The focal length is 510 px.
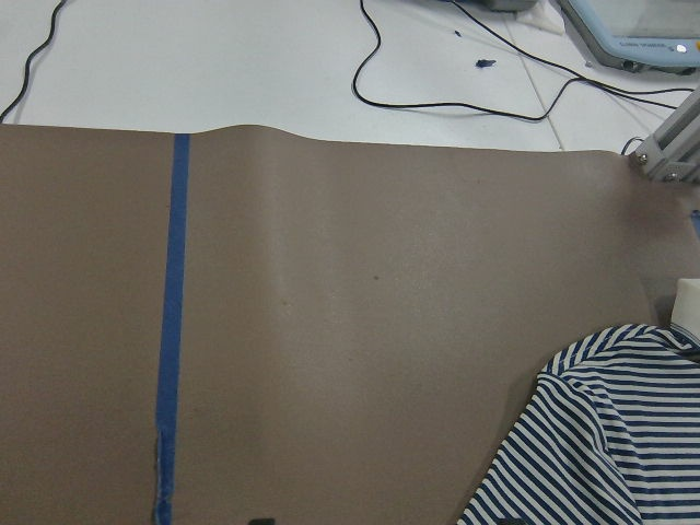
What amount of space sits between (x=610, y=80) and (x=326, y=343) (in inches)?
24.37

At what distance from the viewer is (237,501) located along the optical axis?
0.788 feet

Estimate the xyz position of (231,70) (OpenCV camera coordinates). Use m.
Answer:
(-0.128, -0.209, 0.546)

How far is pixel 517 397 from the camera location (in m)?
0.30

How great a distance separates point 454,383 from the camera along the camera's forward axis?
29.6cm

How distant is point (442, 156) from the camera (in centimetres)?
39.2

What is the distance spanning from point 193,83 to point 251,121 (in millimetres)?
75

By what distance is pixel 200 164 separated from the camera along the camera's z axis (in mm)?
340

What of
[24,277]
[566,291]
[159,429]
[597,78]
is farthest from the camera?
[597,78]

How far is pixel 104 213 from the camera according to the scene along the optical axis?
0.31 meters

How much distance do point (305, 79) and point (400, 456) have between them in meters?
0.43

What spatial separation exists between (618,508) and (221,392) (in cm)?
21.7

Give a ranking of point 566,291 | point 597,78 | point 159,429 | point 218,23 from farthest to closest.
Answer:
point 597,78 > point 218,23 > point 566,291 > point 159,429

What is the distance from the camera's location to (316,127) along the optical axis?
52.9 cm

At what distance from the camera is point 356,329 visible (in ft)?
0.98

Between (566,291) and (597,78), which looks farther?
(597,78)

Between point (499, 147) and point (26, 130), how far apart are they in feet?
1.49

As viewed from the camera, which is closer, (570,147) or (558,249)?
(558,249)

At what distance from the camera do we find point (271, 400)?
0.27m

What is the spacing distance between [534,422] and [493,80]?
0.48 m

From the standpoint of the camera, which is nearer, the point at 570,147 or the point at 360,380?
the point at 360,380

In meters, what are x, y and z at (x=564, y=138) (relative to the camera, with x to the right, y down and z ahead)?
(0.255, -0.152, 0.606)

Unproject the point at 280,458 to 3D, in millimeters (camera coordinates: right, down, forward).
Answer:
(-35, 97, 254)
